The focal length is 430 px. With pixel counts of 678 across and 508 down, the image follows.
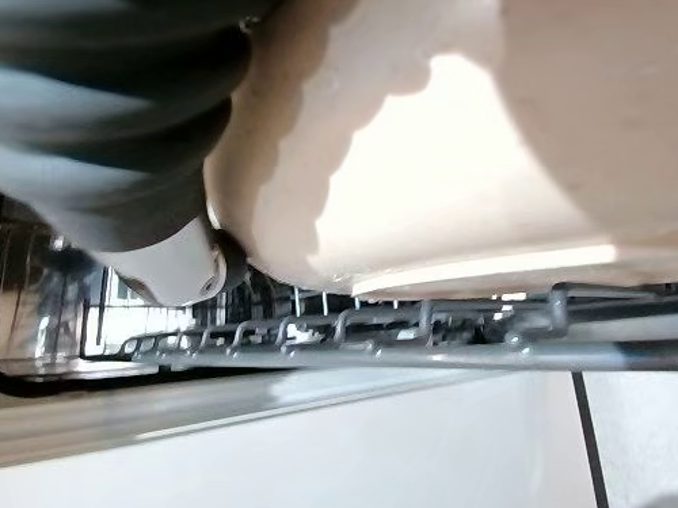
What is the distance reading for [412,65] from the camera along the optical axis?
0.07 meters

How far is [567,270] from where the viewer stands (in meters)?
0.07

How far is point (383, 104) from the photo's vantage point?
7.1 centimetres

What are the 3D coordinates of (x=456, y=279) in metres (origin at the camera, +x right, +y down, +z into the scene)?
(0.022, 0.005, 0.083)

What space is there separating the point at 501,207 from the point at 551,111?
0.02m

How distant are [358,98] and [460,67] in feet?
0.05

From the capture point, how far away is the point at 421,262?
84 millimetres

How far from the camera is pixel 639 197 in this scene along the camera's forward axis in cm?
6.8

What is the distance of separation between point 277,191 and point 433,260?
0.03m

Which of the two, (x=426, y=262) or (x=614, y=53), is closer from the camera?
(x=614, y=53)

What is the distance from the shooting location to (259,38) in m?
0.07

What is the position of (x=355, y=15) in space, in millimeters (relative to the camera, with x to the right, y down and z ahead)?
(2, -36, 64)

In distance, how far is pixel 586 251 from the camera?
0.07m

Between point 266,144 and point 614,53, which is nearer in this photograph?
point 614,53

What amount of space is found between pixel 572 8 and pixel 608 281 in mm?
48

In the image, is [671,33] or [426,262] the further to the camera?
[426,262]

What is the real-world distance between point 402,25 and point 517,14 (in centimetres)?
1.5

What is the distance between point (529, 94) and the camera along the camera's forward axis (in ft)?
0.20

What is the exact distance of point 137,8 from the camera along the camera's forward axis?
44 millimetres

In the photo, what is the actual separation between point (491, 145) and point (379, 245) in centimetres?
2.7

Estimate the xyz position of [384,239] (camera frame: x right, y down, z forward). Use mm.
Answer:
(9, -3, 84)
